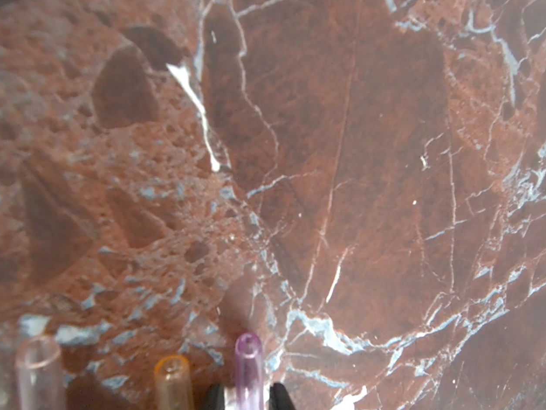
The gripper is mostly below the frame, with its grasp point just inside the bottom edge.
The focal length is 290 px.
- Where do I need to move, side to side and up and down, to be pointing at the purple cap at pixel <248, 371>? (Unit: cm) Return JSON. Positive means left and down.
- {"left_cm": -0.1, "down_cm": -0.5}
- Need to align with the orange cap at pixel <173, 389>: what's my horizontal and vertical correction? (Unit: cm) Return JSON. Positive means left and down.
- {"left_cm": 2.1, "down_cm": -0.9}
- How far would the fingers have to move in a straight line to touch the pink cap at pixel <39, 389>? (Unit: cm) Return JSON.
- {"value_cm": 5.8}
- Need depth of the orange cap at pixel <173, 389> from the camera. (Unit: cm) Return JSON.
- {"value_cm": 8.8}
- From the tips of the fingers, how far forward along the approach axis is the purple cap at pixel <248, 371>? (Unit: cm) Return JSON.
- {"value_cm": 0.6}
